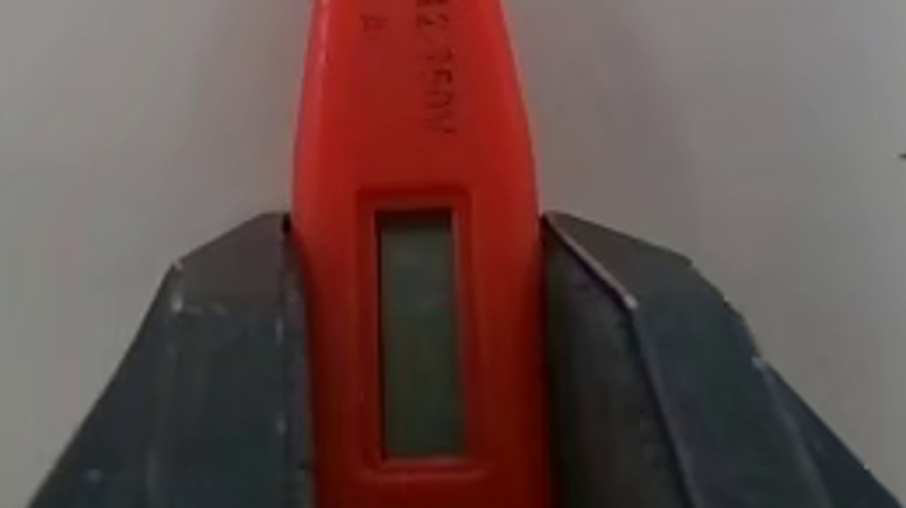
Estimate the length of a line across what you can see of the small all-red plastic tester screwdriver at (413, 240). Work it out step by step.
Real size ≈ 1.6 cm
Edges: (295, 243), (536, 237)
Size in pixels = √((536 - 295)² + (243 - 237)²) = 241 px
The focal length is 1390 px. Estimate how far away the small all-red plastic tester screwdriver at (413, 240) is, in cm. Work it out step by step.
Distance from the camera = focal length · real size / size in pixels = 1390 · 1.6 / 241 = 9.2 cm
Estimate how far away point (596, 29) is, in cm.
10.6
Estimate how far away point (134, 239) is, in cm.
10.0
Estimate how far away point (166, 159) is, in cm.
10.1
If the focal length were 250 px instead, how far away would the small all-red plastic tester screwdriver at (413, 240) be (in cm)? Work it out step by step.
Distance from the camera = focal length · real size / size in pixels = 250 · 1.6 / 241 = 1.7 cm
